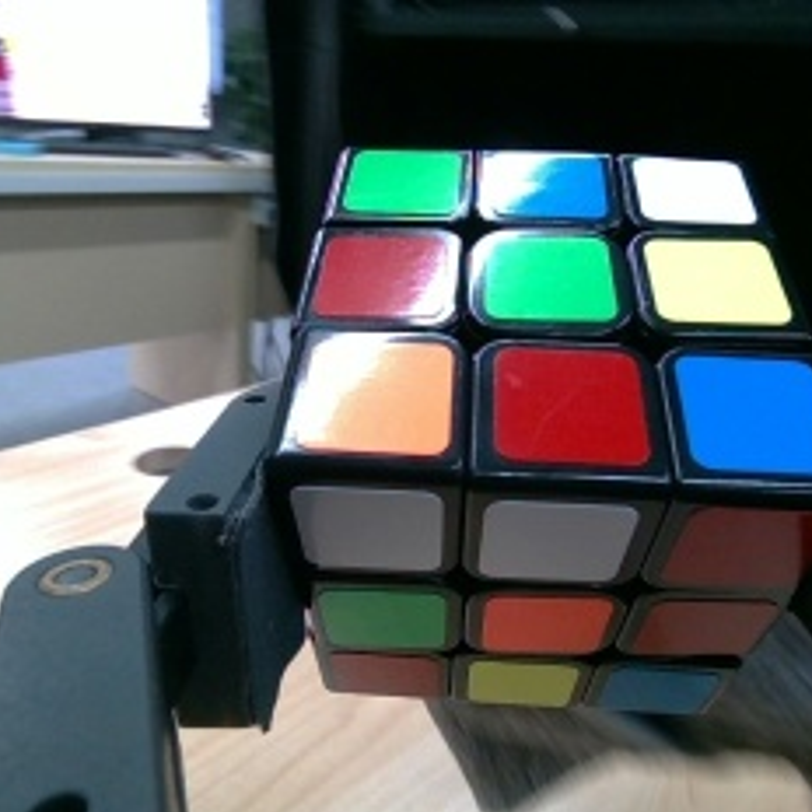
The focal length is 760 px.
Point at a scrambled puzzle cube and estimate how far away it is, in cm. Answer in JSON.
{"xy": [565, 474], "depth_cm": 7.6}
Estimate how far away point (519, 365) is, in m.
0.085
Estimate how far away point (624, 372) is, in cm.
8.4
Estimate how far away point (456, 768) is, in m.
0.298
